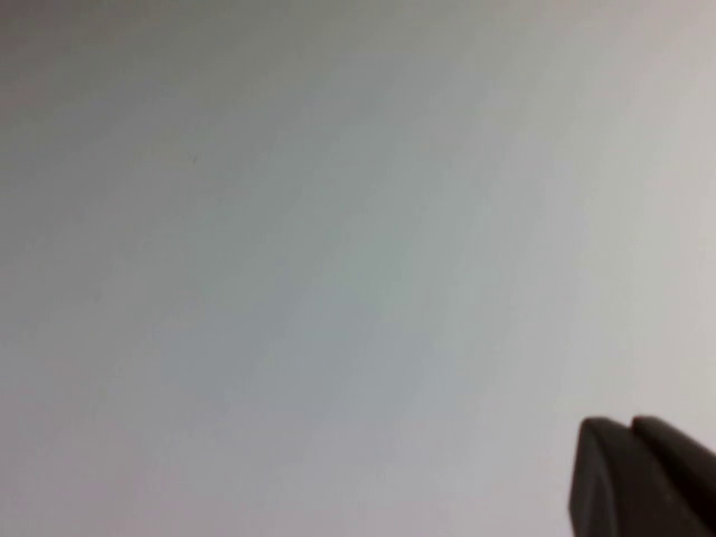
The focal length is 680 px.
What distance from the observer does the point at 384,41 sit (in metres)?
0.465

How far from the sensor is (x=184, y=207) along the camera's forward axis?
0.444 meters

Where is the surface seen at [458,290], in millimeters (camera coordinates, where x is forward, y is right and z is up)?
(422, 64, -4)

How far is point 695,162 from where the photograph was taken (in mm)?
432

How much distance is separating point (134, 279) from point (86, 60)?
0.538ft

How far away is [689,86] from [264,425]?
34.7cm

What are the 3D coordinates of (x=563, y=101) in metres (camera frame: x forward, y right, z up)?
(0.446, 0.135, 0.119)

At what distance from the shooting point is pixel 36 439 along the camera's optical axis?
1.362 ft

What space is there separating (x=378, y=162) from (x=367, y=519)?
8.73 inches

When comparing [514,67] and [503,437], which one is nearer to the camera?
[503,437]

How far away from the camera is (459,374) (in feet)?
1.350

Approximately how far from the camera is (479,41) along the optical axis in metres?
0.460

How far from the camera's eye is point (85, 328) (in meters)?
0.430

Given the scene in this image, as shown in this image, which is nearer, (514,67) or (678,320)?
(678,320)

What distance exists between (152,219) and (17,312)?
0.103 metres

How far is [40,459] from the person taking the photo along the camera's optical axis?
1.354 feet

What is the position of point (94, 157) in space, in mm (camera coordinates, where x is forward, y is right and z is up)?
(457, -175, 85)

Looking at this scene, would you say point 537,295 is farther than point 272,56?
No

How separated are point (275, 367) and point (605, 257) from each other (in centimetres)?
21.5

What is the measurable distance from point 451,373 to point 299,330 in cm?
9.7

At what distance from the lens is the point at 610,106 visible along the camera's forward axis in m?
0.443
